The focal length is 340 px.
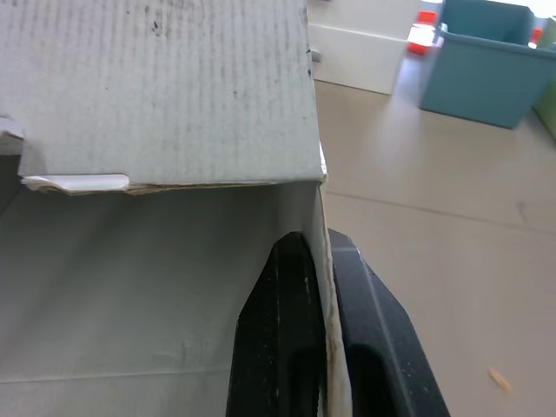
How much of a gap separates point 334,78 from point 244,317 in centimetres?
29.6

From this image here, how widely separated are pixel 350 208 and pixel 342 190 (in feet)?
0.06

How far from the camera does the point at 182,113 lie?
0.06 meters

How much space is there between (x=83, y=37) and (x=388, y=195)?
0.20 m

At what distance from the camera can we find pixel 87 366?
0.13 m

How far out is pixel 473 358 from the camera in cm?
14.5

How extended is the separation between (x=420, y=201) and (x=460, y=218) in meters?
0.03

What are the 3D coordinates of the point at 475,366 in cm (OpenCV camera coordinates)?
(8.4, 6.6, 14.3)

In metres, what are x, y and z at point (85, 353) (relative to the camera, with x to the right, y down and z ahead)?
(-0.074, 0.055, 0.131)

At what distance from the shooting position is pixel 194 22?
2.38 inches

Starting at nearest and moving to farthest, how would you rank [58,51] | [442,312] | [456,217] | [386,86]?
[58,51]
[442,312]
[456,217]
[386,86]

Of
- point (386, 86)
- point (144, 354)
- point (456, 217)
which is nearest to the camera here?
point (144, 354)

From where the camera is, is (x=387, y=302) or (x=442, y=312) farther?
(x=442, y=312)

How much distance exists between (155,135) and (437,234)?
7.42 inches

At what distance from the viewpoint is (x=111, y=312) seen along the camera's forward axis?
14.2 cm

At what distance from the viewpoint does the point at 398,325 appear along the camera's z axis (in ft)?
0.20

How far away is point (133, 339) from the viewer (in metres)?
0.14

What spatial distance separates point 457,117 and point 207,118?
0.33 meters

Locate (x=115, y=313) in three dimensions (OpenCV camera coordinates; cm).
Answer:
(-6.7, 4.3, 14.2)

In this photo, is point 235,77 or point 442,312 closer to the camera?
point 235,77

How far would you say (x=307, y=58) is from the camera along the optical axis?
0.200ft

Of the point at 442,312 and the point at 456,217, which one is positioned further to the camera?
the point at 456,217

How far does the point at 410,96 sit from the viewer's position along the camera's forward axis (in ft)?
1.11
